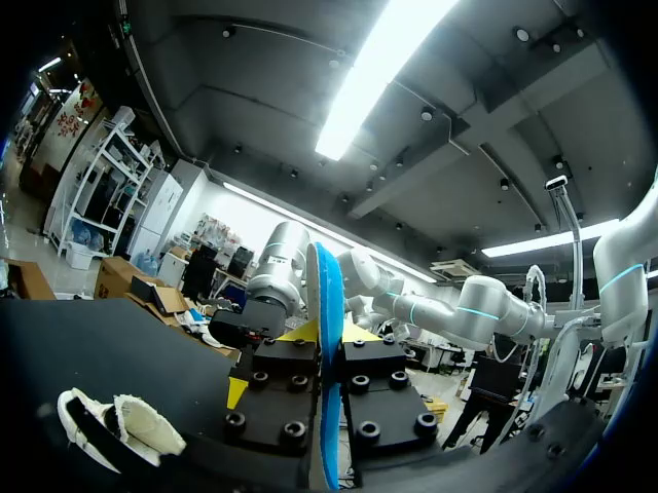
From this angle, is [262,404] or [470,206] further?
[470,206]

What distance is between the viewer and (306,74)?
2.147 m

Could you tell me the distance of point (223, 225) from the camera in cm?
447.8

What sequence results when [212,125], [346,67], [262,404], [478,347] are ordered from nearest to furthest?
[262,404]
[478,347]
[346,67]
[212,125]

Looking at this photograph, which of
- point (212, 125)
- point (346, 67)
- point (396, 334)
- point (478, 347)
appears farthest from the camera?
point (212, 125)

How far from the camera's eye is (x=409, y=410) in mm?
50

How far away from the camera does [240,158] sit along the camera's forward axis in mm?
4417

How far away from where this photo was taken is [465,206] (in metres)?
3.492

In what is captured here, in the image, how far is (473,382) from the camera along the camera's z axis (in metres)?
0.973

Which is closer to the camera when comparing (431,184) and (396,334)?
(396,334)

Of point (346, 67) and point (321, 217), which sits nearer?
point (346, 67)

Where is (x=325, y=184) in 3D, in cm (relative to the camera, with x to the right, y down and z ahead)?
(-12.4, -123.5, 463.2)

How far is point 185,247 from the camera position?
12.796 ft

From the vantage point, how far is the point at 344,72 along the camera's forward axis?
6.488ft

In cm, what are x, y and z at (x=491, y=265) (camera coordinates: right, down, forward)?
(400.8, 61.5, 431.4)

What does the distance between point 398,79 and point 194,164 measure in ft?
14.745

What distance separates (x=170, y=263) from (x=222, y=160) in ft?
8.488

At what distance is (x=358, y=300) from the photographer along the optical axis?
1433 mm

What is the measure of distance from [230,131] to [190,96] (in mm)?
1273

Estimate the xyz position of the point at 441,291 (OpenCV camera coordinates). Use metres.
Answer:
(3.274, 1.493, 5.736)

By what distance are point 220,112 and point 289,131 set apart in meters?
1.494

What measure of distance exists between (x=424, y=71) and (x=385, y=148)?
5.493 feet

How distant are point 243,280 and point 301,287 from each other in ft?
13.302
